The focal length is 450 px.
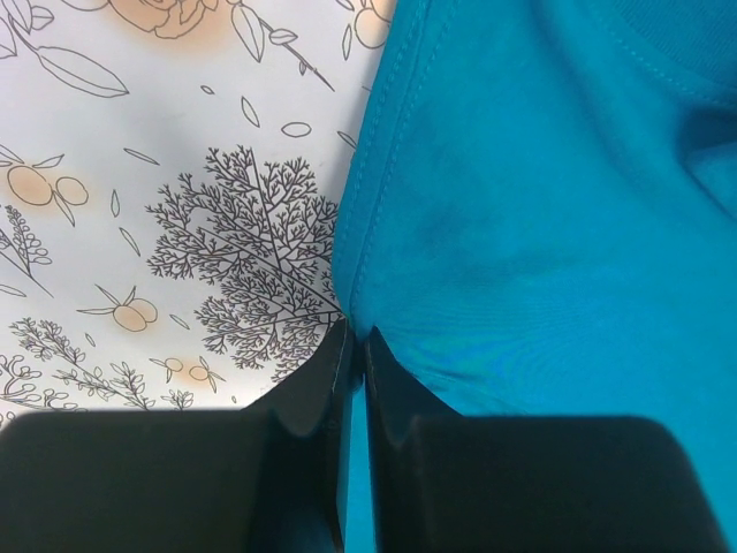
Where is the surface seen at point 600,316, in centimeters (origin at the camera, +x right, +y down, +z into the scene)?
(8.3, 1.2, 15.4)

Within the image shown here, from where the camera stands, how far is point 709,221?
13.4cm

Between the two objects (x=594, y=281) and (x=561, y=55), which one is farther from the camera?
(x=594, y=281)

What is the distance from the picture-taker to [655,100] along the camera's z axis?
114 mm

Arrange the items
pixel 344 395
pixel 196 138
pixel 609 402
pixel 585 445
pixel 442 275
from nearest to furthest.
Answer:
pixel 585 445 → pixel 344 395 → pixel 196 138 → pixel 442 275 → pixel 609 402

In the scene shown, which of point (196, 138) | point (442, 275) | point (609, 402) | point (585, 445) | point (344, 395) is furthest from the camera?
point (609, 402)

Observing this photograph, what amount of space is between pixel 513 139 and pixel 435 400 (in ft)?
0.243

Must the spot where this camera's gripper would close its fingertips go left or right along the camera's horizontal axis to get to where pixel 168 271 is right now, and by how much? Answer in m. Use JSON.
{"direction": "left", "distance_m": 0.057}

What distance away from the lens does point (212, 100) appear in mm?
112

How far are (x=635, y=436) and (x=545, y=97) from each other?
0.104m

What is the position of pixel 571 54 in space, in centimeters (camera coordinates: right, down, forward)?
(5.1, -5.4, 10.7)

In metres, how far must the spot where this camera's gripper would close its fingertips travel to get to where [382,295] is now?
0.017

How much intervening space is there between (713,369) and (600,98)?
0.401ft

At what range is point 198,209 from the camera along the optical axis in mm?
127

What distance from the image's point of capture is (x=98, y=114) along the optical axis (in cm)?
11.3

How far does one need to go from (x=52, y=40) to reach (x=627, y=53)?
13.6cm

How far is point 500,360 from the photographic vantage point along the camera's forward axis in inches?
6.37

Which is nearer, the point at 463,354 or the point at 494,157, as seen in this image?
the point at 494,157

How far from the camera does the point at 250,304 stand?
0.477ft

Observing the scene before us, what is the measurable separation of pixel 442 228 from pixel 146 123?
0.278 ft

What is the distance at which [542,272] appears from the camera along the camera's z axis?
5.59 inches

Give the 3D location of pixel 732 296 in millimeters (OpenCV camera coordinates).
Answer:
(125, 5, 150)

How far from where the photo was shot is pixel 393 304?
146 mm

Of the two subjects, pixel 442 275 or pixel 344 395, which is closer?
pixel 344 395

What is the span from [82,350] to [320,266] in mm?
89

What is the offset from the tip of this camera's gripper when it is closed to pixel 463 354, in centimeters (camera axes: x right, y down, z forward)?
(3.8, 0.8, 0.9)

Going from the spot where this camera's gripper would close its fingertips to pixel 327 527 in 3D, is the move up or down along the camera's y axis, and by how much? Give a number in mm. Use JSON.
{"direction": "down", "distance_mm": 20}
